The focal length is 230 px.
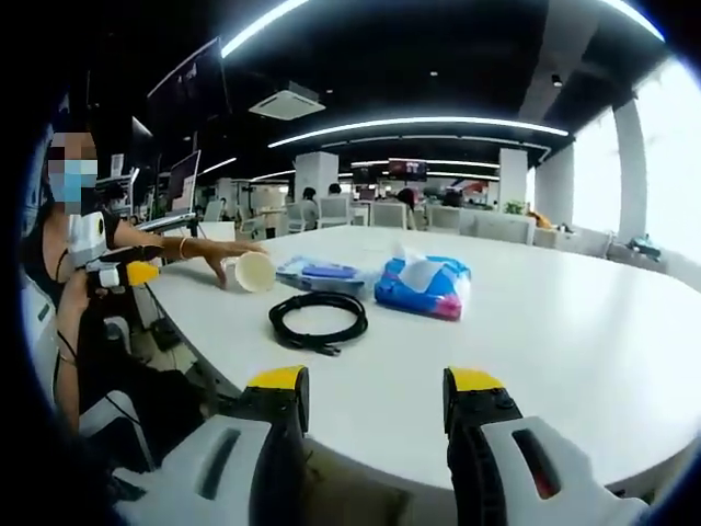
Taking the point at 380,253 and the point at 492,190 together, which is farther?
the point at 492,190

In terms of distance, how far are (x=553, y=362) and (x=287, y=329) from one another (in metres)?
0.316

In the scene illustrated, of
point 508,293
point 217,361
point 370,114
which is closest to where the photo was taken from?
point 217,361

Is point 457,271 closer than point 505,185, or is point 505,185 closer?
point 457,271

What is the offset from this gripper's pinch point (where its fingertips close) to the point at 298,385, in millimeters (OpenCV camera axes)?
(-43, -2, -35)

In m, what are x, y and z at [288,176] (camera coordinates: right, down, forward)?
(-2.001, -2.263, 5.236)

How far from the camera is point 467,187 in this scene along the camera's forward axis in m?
5.069

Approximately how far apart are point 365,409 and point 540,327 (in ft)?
0.910

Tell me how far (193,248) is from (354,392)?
451mm

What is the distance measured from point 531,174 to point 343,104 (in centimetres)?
466.2

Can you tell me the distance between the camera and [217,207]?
7.751ft

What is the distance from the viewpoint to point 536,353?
210 mm

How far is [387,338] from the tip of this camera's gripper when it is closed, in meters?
0.140

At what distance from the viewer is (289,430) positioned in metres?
0.065

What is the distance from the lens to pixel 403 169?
4825 mm

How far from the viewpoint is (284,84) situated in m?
2.510

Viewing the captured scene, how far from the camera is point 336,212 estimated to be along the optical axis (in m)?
3.589

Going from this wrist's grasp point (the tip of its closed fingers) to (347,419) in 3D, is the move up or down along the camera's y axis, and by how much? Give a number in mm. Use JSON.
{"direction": "down", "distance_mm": 60}

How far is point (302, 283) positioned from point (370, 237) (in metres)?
0.643

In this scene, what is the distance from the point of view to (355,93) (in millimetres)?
3372

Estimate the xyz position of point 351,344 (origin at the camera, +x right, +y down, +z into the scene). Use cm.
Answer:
(-2.0, 8.6, 24.9)

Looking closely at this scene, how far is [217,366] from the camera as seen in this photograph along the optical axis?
0.606 feet

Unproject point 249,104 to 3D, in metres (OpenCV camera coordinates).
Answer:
(-2.036, -2.773, 2.826)

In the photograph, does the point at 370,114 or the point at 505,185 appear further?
the point at 505,185

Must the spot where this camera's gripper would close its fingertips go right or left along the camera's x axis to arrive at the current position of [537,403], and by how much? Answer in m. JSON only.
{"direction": "right", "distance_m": 0.139}

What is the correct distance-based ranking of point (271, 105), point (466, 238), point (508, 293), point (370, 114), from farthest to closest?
point (370, 114), point (271, 105), point (466, 238), point (508, 293)

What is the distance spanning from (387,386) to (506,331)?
18.7 centimetres
